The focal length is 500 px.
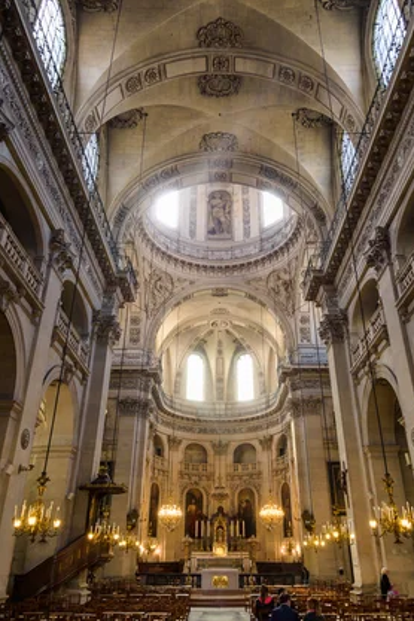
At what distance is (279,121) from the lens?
2026 cm

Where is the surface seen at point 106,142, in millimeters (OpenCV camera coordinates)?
(-3991, -6684, 20432)

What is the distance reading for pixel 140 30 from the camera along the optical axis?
16081 mm

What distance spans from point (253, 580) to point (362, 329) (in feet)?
48.8

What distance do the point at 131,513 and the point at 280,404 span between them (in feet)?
39.5

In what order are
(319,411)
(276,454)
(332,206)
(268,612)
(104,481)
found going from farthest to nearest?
(276,454), (319,411), (332,206), (104,481), (268,612)

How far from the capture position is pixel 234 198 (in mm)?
33714

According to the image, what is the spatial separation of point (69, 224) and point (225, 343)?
25.1 metres

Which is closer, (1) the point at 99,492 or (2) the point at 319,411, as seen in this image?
(1) the point at 99,492

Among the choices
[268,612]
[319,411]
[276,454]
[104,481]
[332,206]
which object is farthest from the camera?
[276,454]

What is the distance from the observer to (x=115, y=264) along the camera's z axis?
19.3 m

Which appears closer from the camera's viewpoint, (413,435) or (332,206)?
(413,435)

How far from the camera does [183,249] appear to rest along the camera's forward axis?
1233 inches

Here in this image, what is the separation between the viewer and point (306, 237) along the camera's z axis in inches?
1043

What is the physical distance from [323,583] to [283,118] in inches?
770

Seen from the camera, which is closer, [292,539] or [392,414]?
[392,414]

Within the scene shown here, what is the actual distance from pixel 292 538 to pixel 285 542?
31.2 inches

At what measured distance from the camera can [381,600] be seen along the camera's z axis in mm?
12088

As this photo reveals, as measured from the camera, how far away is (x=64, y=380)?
15288 mm

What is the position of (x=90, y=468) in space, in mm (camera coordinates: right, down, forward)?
(-3807, 5163, 16406)

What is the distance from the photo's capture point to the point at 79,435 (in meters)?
16.6

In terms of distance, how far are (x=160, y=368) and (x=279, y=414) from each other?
340 inches

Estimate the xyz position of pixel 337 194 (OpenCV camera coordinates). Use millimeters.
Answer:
(5121, -4541, 19804)
